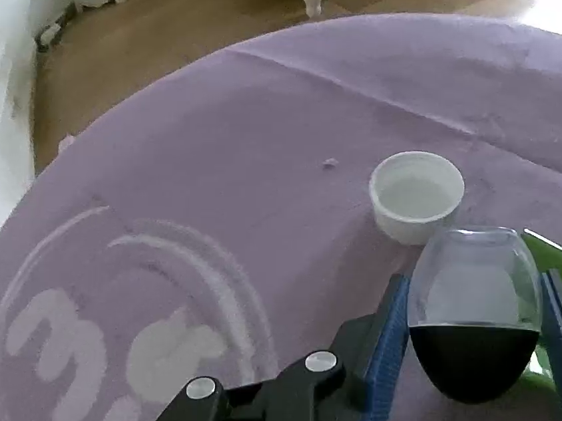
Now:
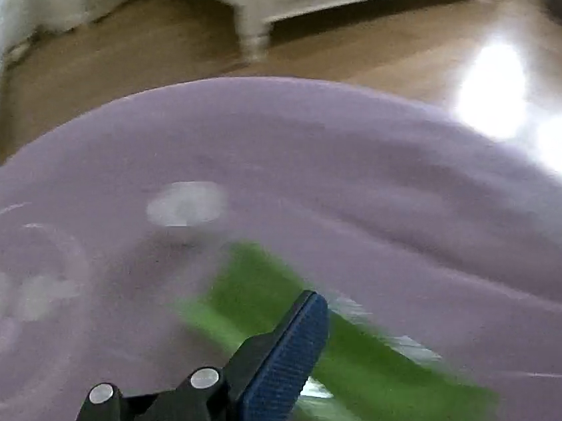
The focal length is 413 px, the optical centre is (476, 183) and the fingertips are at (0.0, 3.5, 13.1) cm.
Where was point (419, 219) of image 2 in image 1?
out of view
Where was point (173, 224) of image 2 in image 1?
[415, 217]
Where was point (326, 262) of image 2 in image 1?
out of view
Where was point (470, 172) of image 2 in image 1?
out of view
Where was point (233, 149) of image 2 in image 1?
[434, 104]
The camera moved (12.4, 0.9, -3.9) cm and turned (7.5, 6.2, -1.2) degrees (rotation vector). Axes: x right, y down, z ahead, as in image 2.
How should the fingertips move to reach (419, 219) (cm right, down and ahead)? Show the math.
Match in image 1: out of view, so can't triangulate
Estimated depth ≈ 24.7 cm
Right of the camera = (x − centre x) × depth / focal length = (419 − 476) × 24.7 / 413 = -3.4 cm
Down from the camera = (y − centre y) × depth / focal length = (219 − 183) × 24.7 / 413 = 2.2 cm
From the fingertips = (right, down, depth) − fingertips = (-3.4, 2.2, 24.7) − (0.0, 3.5, 13.1) = (-3.4, -1.3, 11.6) cm
Between the fingers? no
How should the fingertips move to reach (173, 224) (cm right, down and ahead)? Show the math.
Match in image 1: (415, 217)
Lens distortion: too large to triangulate
Estimated depth ≈ 19.5 cm
Right of the camera ≈ -18.0 cm
Down from the camera ≈ 2.4 cm
From the fingertips = (right, down, depth) − fingertips = (-18.0, 2.4, 19.5) − (0.0, 3.5, 13.1) = (-18.0, -1.1, 6.4) cm
Between the fingers? no
